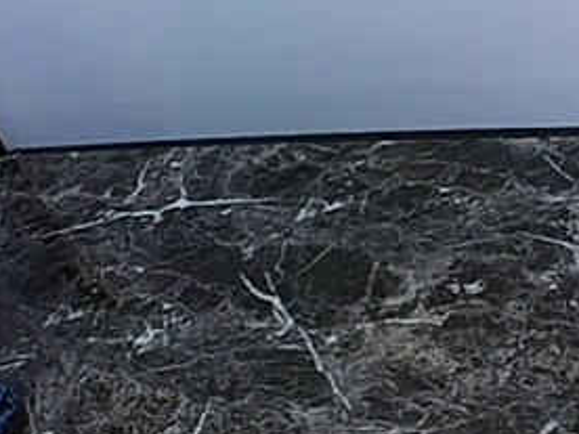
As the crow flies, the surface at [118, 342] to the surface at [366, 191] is 24.6 cm.
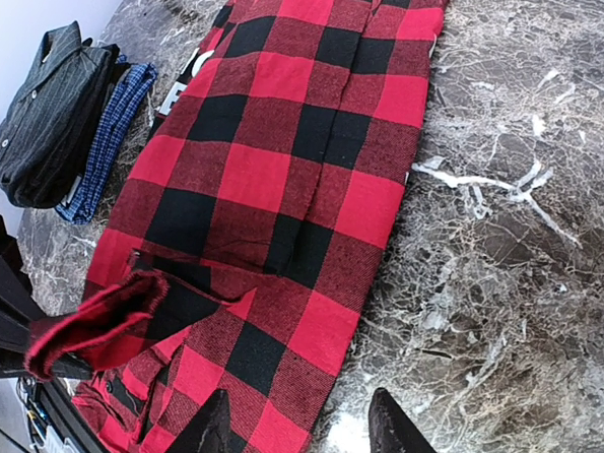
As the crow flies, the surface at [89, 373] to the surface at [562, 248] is 25.9 cm.
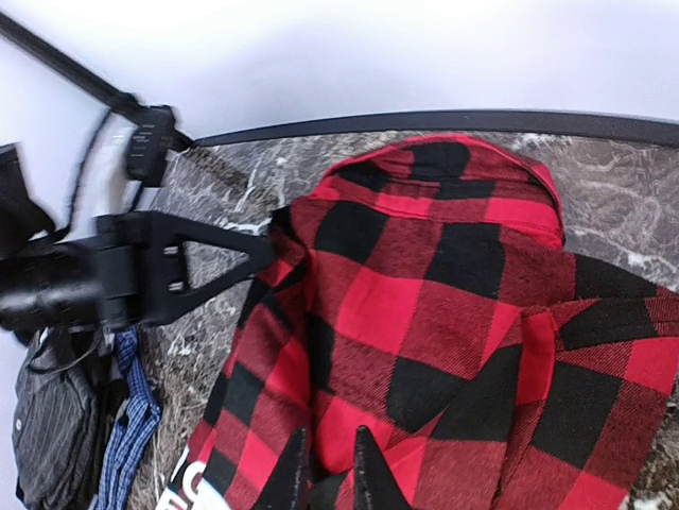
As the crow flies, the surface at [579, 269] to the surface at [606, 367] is 4.1 cm.
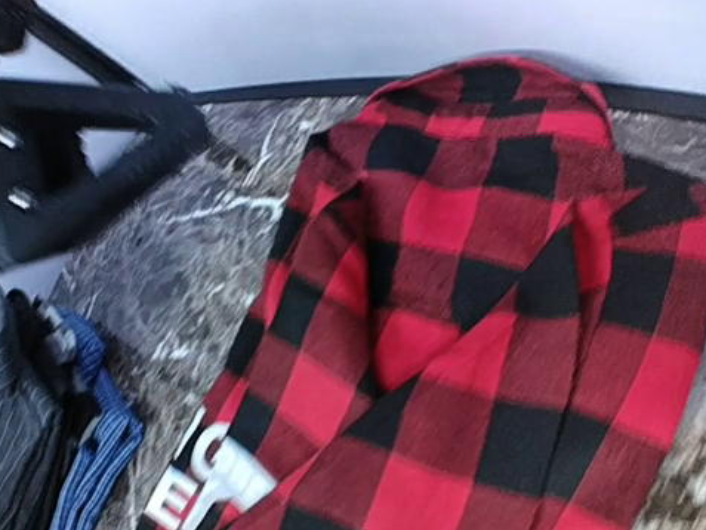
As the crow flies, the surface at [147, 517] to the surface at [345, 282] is 20.1 cm.
